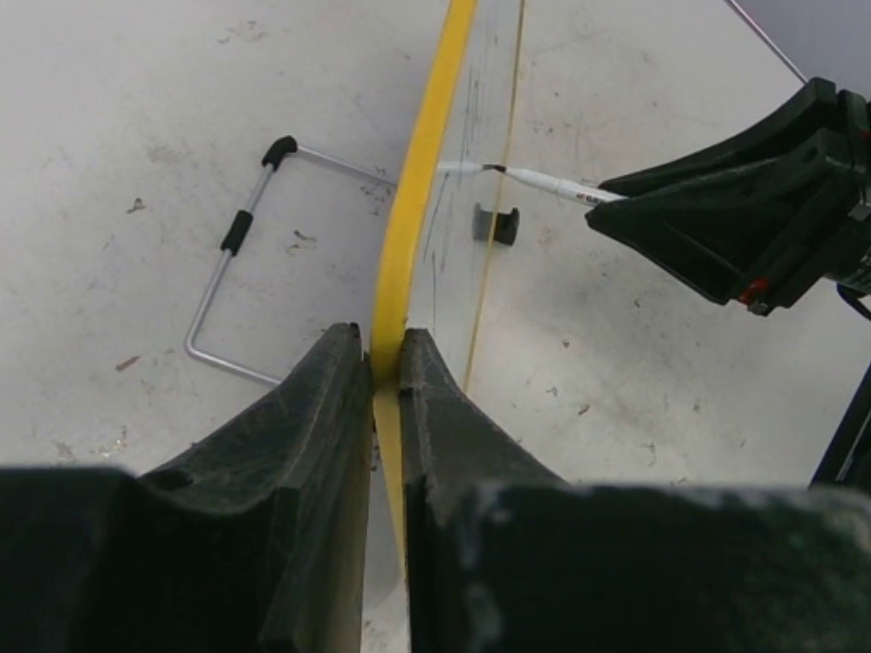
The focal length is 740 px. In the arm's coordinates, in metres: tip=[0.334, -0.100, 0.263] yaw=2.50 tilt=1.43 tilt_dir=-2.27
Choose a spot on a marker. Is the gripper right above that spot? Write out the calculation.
Marker: pixel (559, 189)
Going straight down, the gripper lands at: (381, 341)
Offset right in the image ≈ 0.152 m
Offset up in the image ≈ 0.173 m
Image right, in the arm's axes = (cos(yaw), sin(yaw)) = (cos(2.50), sin(2.50)) = (-0.801, 0.598)
Image up, in the arm's axes = (-sin(yaw), cos(yaw)) = (-0.598, -0.801)
Move = offset right × image right + offset up × image up = 0.152 × (-0.801, 0.598) + 0.173 × (-0.598, -0.801) = (-0.225, -0.048) m
Target = tip + move = (0.334, -0.100) + (-0.225, -0.048) = (0.109, -0.148) m
Length of the move = √((-0.225)² + (-0.048)²) = 0.230 m
Lined up (within 0.02 m)? 0.230 ≥ 0.02, so no
